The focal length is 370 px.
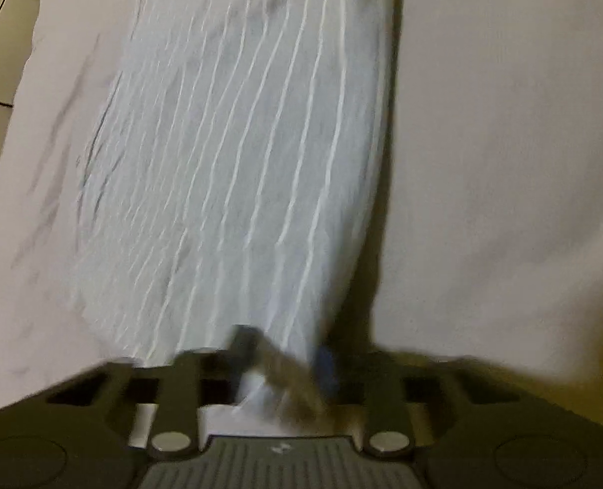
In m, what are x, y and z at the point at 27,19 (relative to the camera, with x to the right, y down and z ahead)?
(-1.251, -1.067, 1.122)

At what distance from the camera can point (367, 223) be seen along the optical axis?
12.1 centimetres

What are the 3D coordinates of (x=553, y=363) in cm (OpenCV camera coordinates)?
(6.7, 3.1, 7.8)

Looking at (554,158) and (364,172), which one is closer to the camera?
(554,158)

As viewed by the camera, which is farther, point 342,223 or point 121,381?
point 342,223

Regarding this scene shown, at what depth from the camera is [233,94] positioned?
0.542 ft

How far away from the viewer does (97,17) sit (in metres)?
0.344

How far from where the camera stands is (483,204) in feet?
0.313

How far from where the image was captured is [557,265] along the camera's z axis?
0.080 metres

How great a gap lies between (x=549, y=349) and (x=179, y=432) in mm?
90

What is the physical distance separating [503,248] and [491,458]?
58 millimetres

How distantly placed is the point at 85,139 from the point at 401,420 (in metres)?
0.344

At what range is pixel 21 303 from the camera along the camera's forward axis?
351mm

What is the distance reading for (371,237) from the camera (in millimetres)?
122

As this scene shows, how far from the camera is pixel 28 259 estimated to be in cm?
35.1

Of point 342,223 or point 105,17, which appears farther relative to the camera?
point 105,17

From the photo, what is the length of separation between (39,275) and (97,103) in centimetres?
19.2
